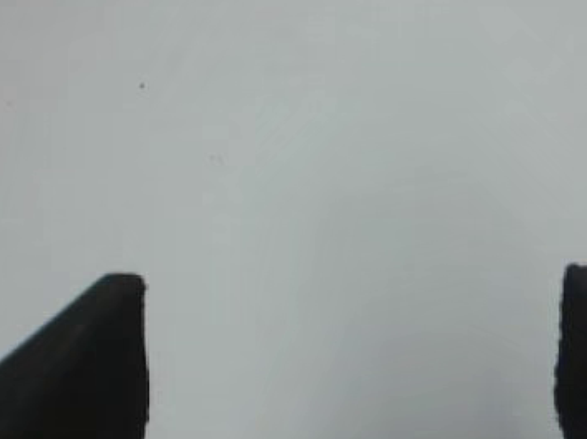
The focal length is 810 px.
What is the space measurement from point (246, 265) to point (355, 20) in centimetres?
17.7

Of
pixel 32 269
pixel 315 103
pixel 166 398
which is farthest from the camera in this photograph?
pixel 315 103

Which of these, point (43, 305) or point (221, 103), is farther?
point (221, 103)

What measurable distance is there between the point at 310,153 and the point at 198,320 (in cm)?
10.9

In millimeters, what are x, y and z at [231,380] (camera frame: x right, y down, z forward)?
(-27, 71, 371)

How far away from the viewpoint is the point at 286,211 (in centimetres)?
41.6

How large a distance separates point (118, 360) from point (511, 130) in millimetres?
361

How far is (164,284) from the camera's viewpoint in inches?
15.68

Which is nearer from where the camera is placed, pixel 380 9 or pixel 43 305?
pixel 43 305

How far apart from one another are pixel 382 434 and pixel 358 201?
0.12 m

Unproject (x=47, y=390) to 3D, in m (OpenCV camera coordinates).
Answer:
(-0.026, 0.018, 0.090)

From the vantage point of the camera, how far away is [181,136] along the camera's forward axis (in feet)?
1.46

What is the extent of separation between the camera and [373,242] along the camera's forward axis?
40.3 centimetres

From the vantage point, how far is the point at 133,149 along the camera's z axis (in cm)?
44.3

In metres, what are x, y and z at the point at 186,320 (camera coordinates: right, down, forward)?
(-0.049, 0.046, 0.387)

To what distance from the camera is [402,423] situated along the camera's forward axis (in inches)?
13.99

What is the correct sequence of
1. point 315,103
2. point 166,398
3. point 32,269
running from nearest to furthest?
point 166,398
point 32,269
point 315,103

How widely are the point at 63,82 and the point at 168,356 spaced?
7.23 inches

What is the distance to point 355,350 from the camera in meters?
0.37

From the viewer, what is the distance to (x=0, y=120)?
1.507 ft

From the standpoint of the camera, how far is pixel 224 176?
1.410 feet

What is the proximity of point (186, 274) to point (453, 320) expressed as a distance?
12.9cm

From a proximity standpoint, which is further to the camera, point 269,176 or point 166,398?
point 269,176
